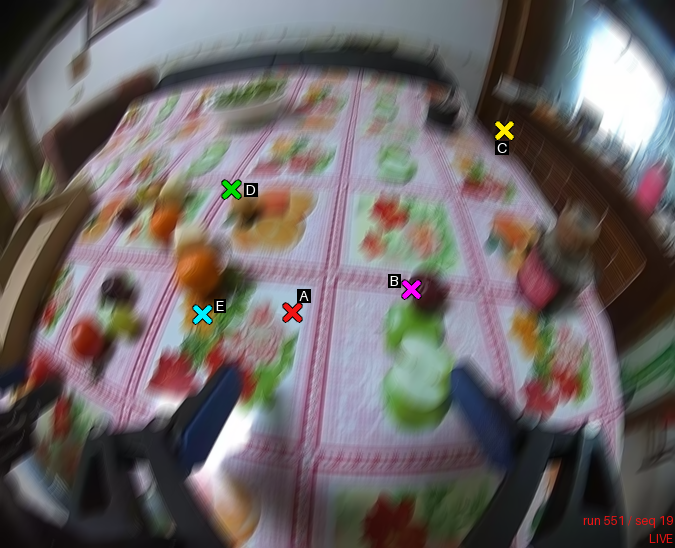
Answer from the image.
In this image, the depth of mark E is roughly 161 millimeters.
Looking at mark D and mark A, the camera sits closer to mark A.
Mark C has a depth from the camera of 933 millimeters.
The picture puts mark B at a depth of 173 millimeters.
